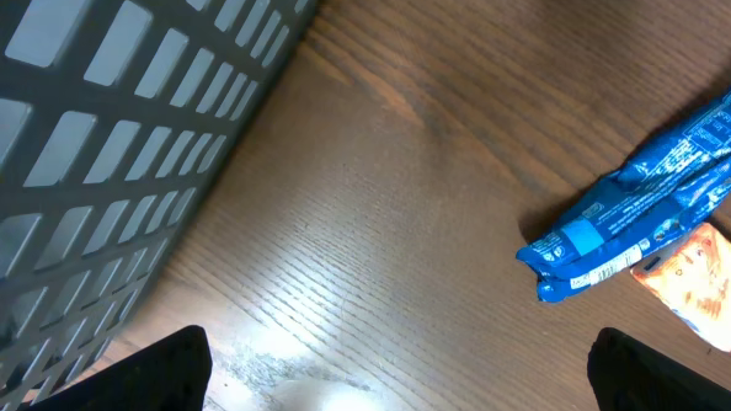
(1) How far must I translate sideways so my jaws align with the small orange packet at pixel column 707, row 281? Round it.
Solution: 20cm to the right
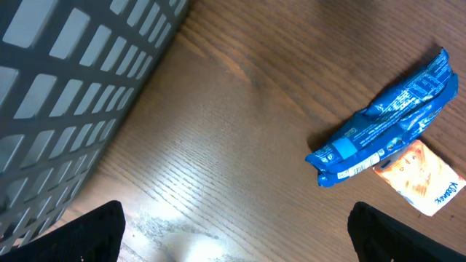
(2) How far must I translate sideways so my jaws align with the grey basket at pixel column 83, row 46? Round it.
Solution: 8cm to the left
